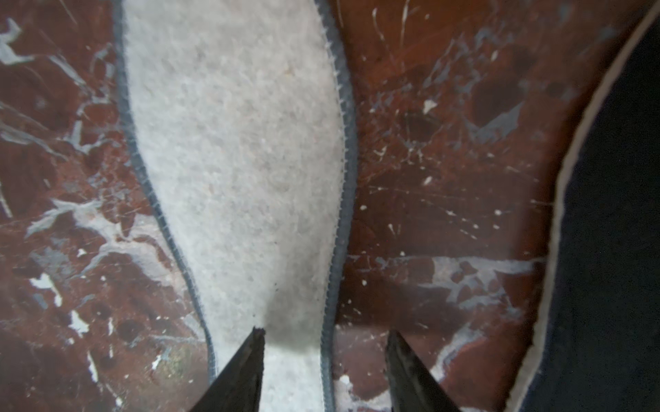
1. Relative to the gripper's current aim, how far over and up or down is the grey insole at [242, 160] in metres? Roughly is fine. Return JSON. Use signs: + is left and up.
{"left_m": 0.03, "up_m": 0.06}
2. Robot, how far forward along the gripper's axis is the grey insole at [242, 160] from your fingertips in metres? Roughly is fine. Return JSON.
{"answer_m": 0.02}
